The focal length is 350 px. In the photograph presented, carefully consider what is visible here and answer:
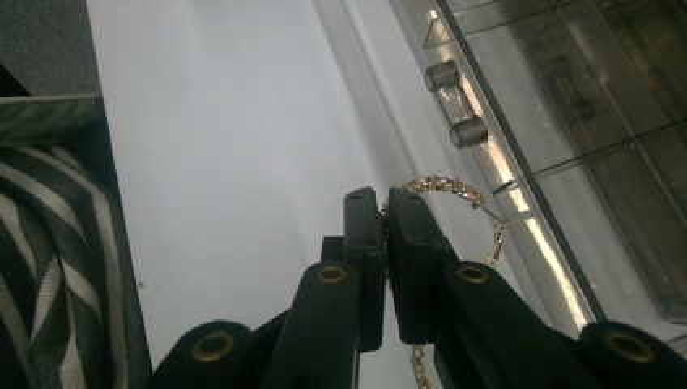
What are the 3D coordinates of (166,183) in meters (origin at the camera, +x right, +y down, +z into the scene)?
(-0.083, -0.005, 0.165)

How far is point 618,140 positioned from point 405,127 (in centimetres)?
9.7

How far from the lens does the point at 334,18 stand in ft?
0.652

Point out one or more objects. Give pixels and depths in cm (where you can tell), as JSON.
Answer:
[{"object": "gold chain bracelet", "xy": [454, 190]}, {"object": "paired knobs", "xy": [456, 102], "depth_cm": 13.4}]

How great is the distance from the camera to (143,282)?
15.3cm

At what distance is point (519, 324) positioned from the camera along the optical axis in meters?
0.055

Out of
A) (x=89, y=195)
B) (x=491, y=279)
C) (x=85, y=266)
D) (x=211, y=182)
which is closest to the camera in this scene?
(x=491, y=279)

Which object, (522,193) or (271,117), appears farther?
(271,117)

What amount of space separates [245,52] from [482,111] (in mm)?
128

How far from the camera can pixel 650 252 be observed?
0.524 ft

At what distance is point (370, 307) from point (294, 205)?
9.9 centimetres

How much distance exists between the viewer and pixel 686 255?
5.74 inches

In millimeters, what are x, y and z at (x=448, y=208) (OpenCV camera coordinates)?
(51, 7, 173)

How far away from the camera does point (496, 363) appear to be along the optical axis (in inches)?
1.95

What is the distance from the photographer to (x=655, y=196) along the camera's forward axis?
0.151 m

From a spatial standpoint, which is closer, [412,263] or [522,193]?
[412,263]

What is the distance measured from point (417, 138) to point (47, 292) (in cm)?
20.3

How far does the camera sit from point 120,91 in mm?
176
